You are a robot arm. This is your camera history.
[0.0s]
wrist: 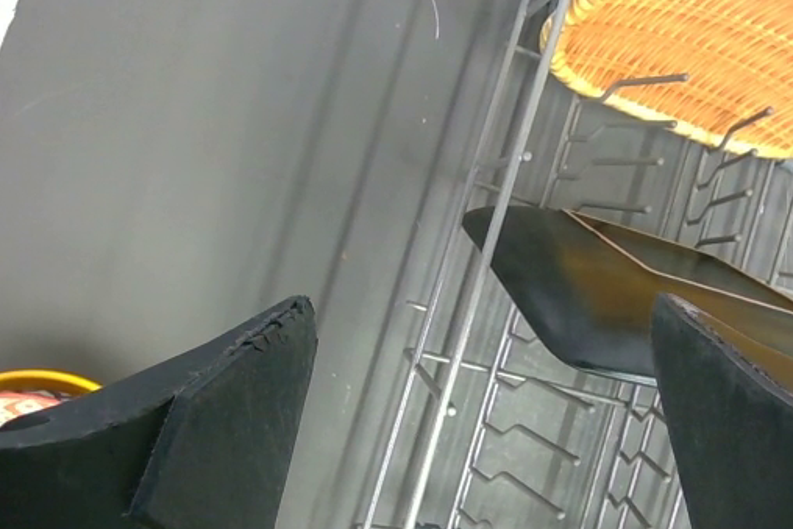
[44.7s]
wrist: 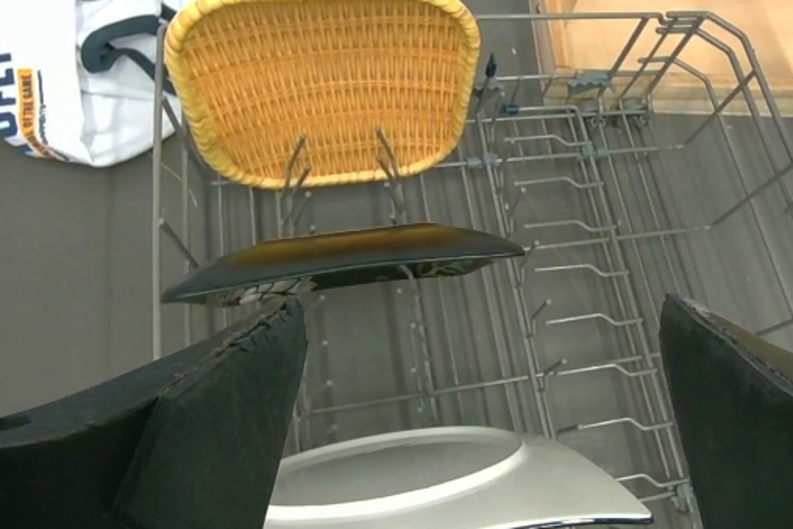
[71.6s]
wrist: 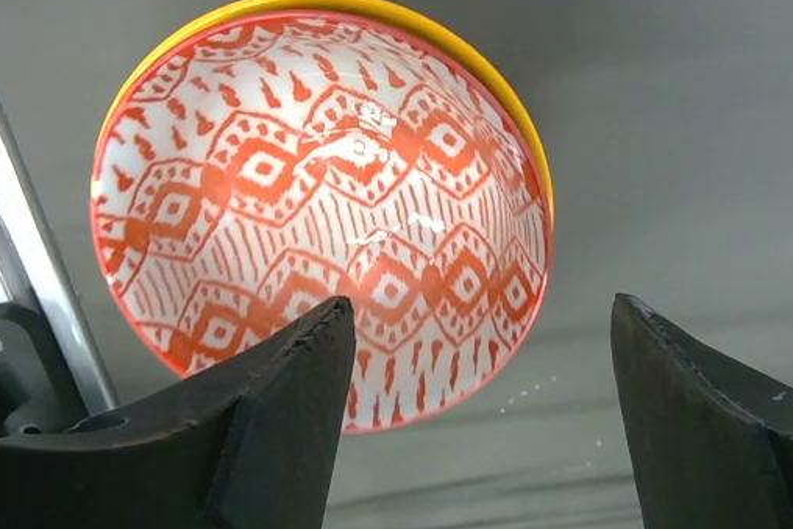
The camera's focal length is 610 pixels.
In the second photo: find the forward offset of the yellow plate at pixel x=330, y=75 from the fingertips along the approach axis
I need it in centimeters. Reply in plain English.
Approx. 27.4 centimetres.
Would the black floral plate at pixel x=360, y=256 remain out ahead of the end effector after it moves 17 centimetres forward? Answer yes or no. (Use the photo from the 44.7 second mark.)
No
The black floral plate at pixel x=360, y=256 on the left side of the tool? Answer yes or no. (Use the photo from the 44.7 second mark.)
Yes
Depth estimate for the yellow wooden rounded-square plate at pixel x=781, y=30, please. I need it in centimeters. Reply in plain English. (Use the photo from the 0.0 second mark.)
Around 28.0 centimetres.
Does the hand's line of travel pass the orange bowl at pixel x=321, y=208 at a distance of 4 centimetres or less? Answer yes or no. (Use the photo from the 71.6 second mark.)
No
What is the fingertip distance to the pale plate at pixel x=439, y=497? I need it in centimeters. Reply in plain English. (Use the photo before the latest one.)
roughly 15.9 centimetres
